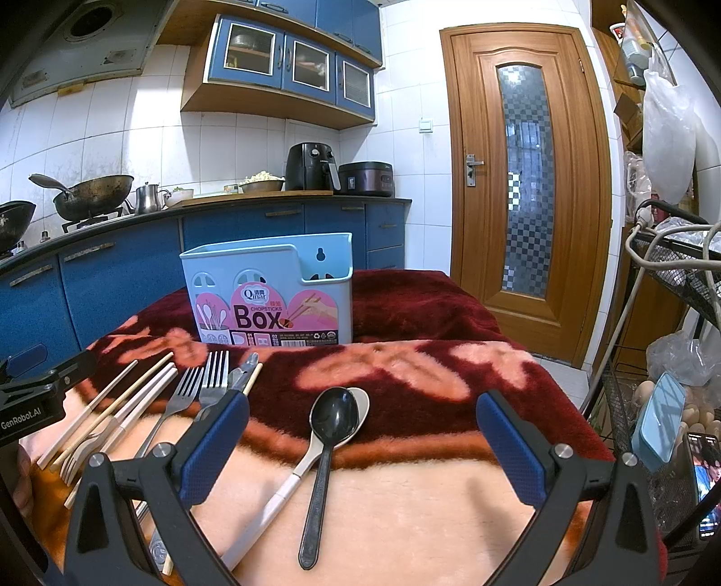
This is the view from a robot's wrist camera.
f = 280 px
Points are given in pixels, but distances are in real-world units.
The distance separating point [363, 108] and point [378, 504] is roughly 1781 mm.
Comparing point [512, 150] and point [381, 108], the more distant object is point [381, 108].
The distance from the camera to point [287, 273] is 254 mm.
How much farther point [363, 108] is than point [270, 390] from the camera: 1114 mm.
